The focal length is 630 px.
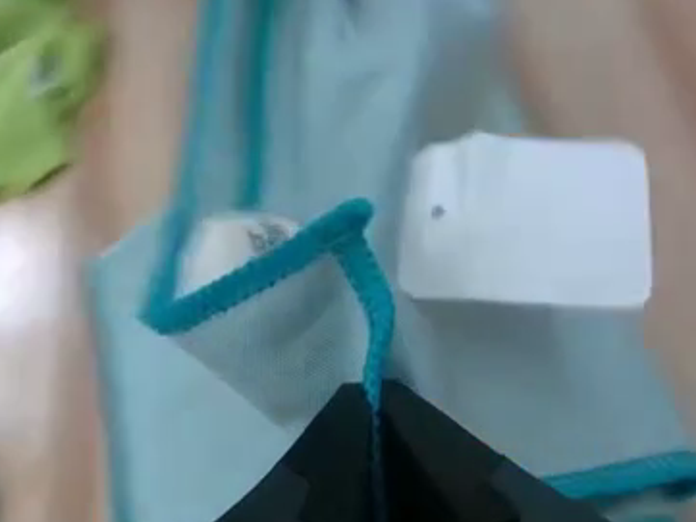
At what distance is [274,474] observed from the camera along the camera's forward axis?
0.07m

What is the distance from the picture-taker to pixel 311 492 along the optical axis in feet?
0.21

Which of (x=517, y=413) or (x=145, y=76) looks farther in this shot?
(x=145, y=76)

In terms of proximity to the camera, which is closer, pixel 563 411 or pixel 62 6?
pixel 563 411

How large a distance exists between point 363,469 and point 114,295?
0.855ft

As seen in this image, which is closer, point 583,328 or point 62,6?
point 583,328

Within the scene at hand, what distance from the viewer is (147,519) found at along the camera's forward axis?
0.24 metres

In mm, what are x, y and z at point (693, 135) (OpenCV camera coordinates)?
(99, -36, 188)

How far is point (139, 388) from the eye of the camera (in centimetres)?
27.1

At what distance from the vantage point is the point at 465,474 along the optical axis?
7.0cm

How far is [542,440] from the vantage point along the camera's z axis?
172 millimetres

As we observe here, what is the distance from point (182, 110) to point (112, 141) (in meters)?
0.06

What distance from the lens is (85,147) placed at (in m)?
0.37

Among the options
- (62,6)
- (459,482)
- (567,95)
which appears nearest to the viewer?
(459,482)

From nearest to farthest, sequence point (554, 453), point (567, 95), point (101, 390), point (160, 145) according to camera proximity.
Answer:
point (554, 453) < point (567, 95) < point (101, 390) < point (160, 145)

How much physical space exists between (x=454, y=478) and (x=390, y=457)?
0.76 inches

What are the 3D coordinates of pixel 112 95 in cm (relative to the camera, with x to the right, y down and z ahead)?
(-14.2, -10.0, 37.4)

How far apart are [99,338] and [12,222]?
14.1 centimetres

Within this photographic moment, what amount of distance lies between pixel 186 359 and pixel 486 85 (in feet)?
0.53

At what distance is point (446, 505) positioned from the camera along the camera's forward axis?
2.53 inches

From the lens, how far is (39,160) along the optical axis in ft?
1.23

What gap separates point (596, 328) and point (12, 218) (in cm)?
35.5

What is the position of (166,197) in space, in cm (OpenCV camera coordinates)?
(-9.1, -3.2, 31.0)
